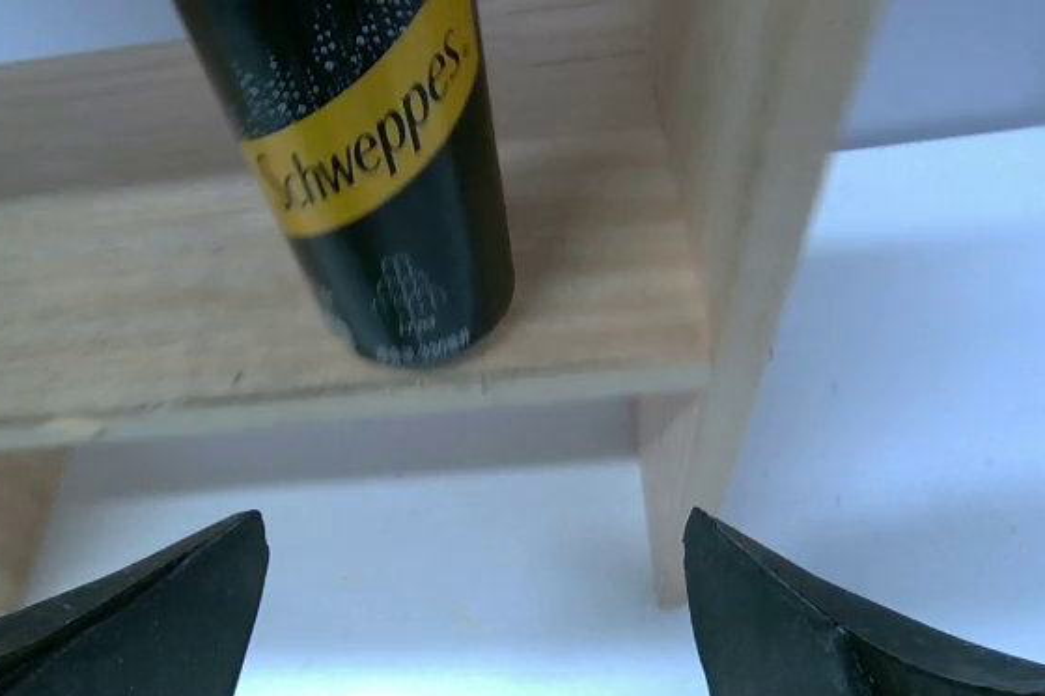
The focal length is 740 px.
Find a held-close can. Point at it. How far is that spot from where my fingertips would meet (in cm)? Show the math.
Where the fingertips would meet: at (470, 535), depth ~ 14.9 cm
Held-close can: at (355, 101), depth ~ 13.5 cm
Forward = object depth - fingertip depth = 13.5 - 14.9 = -1.4 cm
Right of the fingertips ~ -2.1 cm
Down from the fingertips ~ -8.2 cm
Straight-line distance = sqrt(forward**2 + right**2 + down**2) = sqrt((-1.4)**2 + (-2.1)**2 + (-8.2)**2) = 8.6 cm
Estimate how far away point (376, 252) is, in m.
0.17
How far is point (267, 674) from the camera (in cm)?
38.9
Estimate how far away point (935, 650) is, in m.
0.08
